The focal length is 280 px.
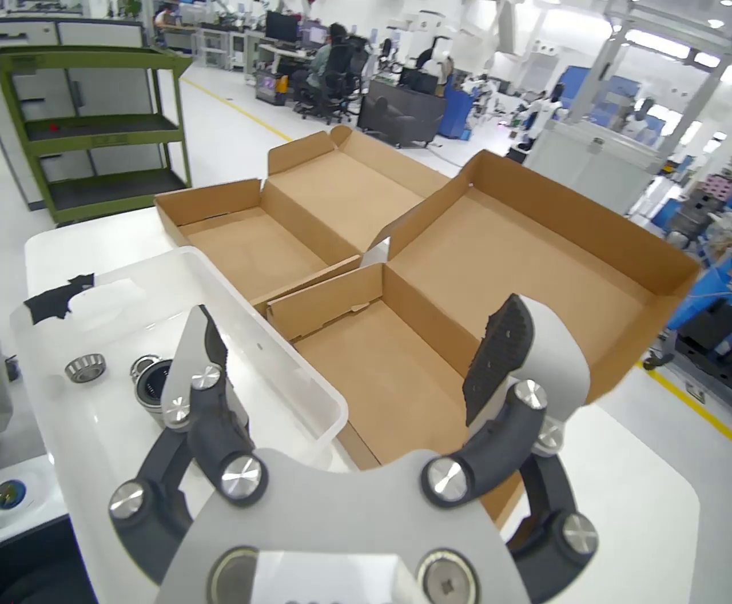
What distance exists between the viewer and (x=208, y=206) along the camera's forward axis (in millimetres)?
537

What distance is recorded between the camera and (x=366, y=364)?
386 millimetres

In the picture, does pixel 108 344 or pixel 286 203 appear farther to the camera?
pixel 286 203

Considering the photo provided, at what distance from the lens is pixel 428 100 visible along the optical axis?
3070 mm

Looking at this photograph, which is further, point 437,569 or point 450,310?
point 450,310

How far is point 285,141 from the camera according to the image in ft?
8.72

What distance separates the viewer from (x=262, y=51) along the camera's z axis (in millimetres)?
3479

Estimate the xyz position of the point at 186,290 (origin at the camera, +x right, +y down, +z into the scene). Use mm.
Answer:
(-240, 1, 383)

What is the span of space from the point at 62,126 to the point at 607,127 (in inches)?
136.62

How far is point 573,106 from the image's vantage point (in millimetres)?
1959

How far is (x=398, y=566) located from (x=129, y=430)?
356 millimetres

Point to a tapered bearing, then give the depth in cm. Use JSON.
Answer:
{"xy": [86, 366], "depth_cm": 28.4}

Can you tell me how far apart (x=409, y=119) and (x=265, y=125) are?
62.63 inches

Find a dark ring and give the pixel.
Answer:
(149, 385)

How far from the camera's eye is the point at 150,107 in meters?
1.35

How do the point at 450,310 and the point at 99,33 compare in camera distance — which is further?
the point at 99,33

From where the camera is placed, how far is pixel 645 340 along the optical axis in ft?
0.88

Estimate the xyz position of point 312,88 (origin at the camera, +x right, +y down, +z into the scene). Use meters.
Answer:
(-0.570, -2.618, 3.457)

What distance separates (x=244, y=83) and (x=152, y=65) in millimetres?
4016
